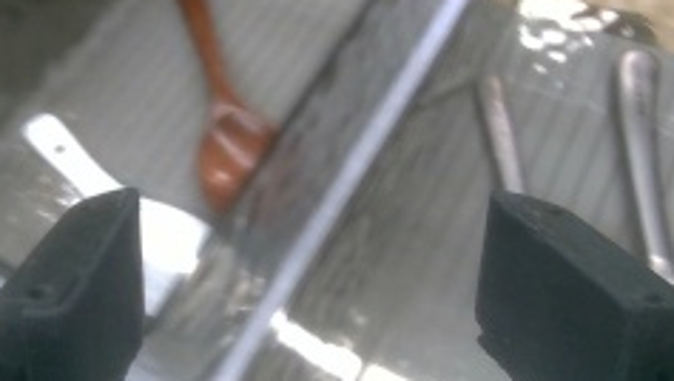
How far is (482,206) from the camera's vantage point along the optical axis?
0.879ft

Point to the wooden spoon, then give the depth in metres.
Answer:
(223,129), 0.269 metres

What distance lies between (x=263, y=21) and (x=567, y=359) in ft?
0.900

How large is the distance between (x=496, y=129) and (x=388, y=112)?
0.048 m

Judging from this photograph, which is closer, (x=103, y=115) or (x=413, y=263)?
(x=413, y=263)

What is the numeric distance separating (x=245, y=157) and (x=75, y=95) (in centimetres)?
11.0

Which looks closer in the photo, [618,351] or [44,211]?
[618,351]

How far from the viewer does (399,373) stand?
23.4 cm

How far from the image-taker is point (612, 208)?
0.877ft

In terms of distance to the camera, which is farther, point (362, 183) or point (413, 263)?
point (413, 263)

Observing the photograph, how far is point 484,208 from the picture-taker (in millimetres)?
268

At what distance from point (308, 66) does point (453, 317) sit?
0.140m

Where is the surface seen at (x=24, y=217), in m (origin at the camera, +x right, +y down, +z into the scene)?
(-0.144, 0.013, 0.268)

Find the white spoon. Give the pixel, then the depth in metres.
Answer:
[169, 240], 0.244 metres

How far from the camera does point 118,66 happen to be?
31.2 centimetres

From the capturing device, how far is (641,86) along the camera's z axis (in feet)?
0.970

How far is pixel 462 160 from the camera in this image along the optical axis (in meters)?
0.279

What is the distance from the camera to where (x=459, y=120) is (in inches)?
11.39

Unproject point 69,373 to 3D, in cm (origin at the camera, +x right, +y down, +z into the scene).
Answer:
(-2.9, 2.0, 6.5)
